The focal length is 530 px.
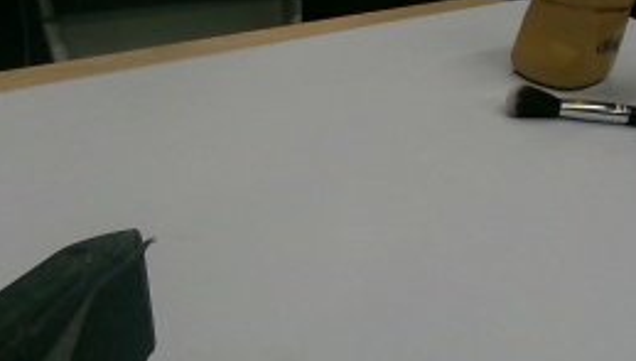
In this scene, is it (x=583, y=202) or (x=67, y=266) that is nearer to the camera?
(x=67, y=266)

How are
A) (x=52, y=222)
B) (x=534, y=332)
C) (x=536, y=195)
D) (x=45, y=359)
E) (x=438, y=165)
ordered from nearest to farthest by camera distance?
(x=45, y=359) → (x=534, y=332) → (x=52, y=222) → (x=536, y=195) → (x=438, y=165)

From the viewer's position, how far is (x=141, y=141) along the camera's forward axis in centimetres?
31.3

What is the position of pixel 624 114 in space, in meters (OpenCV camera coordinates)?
(0.201, -0.044, 0.337)

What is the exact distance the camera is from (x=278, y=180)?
280 mm

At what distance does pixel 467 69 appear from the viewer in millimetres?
424

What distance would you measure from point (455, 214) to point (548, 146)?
4.10 inches

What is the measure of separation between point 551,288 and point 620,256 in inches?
1.78

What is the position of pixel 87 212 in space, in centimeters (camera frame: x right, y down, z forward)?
(-10.6, 1.5, 25.3)

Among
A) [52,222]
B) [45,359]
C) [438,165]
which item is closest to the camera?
[45,359]

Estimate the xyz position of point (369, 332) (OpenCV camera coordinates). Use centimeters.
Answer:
(1.9, 5.6, 19.1)

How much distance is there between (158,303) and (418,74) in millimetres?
284

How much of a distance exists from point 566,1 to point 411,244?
0.780 feet

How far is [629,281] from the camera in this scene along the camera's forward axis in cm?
21.5

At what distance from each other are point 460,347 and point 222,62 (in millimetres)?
309

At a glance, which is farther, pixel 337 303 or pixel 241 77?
pixel 241 77

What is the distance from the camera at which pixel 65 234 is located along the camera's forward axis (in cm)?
23.8

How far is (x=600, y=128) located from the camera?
33.9 centimetres

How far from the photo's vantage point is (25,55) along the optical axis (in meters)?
1.556

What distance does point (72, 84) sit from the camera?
0.381 meters

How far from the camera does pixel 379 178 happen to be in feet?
0.928

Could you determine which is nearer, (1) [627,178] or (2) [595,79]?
(1) [627,178]
